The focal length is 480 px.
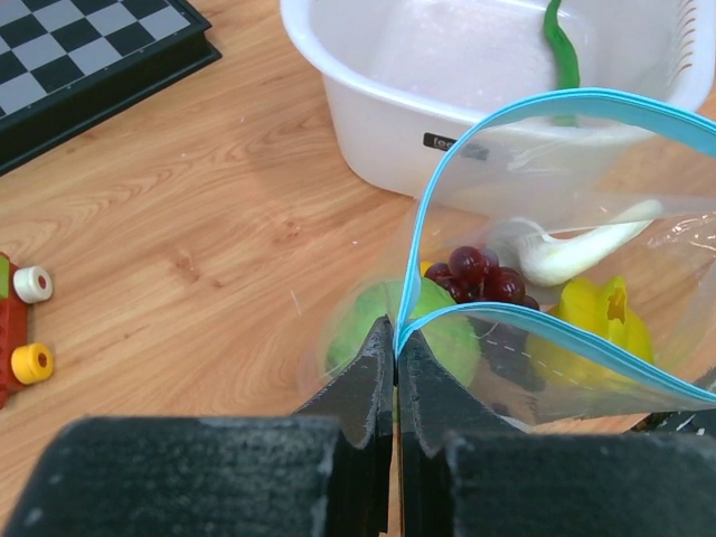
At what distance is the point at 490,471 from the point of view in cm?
3.3

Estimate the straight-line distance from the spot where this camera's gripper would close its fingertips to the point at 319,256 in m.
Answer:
0.26

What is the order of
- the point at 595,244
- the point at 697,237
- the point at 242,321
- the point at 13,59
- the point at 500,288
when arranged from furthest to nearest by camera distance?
the point at 13,59 → the point at 242,321 → the point at 500,288 → the point at 595,244 → the point at 697,237

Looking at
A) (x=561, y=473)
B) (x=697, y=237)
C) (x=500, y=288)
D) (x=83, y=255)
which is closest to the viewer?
(x=561, y=473)

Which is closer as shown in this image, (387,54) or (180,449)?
(180,449)

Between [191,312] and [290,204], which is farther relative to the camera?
[290,204]

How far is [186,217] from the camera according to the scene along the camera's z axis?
16.88 inches

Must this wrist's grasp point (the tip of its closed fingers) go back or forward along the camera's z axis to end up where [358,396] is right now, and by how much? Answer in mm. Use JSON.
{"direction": "back", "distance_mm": 60}

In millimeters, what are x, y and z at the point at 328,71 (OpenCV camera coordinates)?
(-17, -120, 297)

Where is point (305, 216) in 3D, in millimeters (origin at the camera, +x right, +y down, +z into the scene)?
(-44, -45, 424)

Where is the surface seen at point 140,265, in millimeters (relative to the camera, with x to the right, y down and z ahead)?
(-176, -2, 410)

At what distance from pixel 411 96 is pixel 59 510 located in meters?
0.29

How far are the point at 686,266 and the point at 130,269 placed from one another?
1.286 ft

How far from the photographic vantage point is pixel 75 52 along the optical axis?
467 mm

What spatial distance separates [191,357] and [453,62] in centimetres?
38.0

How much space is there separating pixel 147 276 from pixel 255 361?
11.8cm

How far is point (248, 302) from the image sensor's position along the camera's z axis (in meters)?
0.39

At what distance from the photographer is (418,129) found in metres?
0.32

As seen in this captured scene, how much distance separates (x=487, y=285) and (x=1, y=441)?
34.8 cm

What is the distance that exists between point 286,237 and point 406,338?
0.997ft

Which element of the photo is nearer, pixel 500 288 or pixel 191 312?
pixel 500 288

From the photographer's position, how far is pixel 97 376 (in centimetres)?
37.1

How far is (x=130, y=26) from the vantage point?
0.48 meters

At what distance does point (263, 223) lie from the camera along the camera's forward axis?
42.3cm

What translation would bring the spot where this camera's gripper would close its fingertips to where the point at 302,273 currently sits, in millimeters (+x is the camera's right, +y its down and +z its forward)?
(-56, -15, 252)

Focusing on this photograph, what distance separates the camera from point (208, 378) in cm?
36.6

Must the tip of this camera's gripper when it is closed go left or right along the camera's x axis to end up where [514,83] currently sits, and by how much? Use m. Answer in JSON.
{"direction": "right", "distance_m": 0.147}
